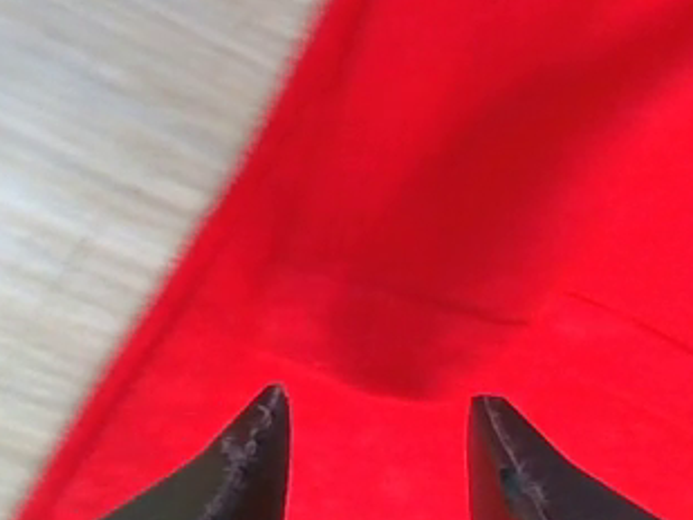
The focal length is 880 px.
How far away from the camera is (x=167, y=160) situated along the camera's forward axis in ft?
0.62

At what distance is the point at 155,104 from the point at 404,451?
3.91 inches

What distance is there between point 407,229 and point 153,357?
0.07 metres

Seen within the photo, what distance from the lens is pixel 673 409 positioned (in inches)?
8.26

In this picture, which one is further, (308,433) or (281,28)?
(308,433)

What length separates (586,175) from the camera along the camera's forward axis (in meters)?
0.19

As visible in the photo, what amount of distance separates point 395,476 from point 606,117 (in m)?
0.10

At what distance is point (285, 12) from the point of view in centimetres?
17.9

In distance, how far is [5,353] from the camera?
204 mm

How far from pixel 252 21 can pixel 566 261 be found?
0.279 ft

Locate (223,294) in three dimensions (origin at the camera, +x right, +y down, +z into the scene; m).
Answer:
(-0.027, 0.008, 0.199)

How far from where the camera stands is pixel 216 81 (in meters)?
0.18

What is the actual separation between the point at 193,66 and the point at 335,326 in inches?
2.53

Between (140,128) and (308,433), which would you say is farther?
(308,433)

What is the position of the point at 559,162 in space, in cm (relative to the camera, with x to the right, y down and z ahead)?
(4.6, -2.1, 18.8)

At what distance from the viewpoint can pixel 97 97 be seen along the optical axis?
0.18 meters

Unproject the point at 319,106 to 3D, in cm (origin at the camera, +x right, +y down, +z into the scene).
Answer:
(-0.5, -3.2, 18.5)

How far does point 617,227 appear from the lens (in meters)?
0.19

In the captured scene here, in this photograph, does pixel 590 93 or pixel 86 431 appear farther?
pixel 86 431

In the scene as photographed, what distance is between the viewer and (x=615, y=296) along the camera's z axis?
19.9cm

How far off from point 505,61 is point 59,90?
0.299ft
